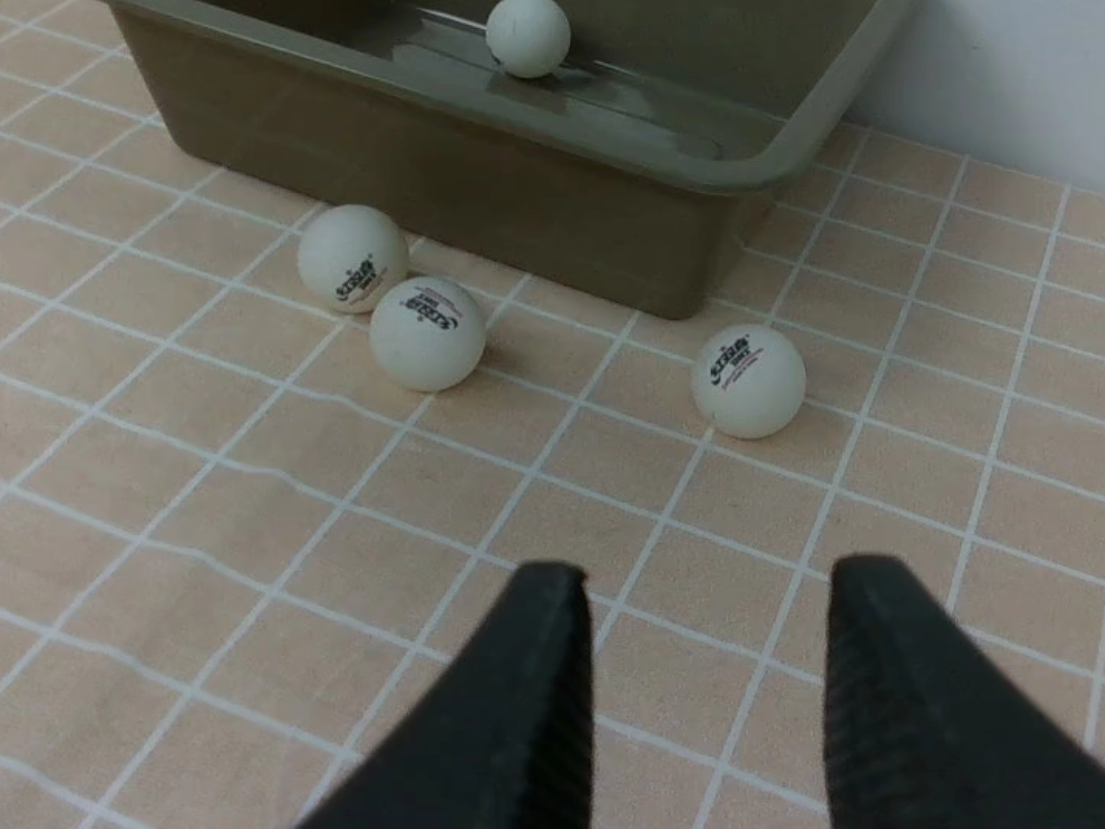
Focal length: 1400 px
Is the small white matte ball near <428, 324> more than 5.5 cm wide?
Answer: No
With the small white matte ball near <428, 324> as the fixed target, is the plain ball near <524, 22> moved down or up in the image?
Answer: Down
Is the plain ball near <524, 22> broader than 8.5 cm?
Answer: No
